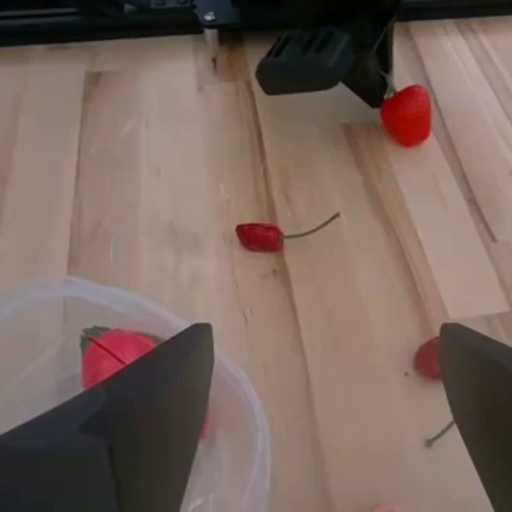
<question>Could you work out how far sideways the hand must move to line up with the red chili located at [262, 236] (cm)?</question>
<answer>2.9 left</answer>
<question>Approach-axis distance from fingertips to the stem located at [336, 215], please. In cm, please. Just the number.</question>
<answer>21.3</answer>
<question>gripper pushed 10 centimetres where it points... still short of the red chili located at [262, 236]? Yes or no?</question>
<answer>Yes</answer>
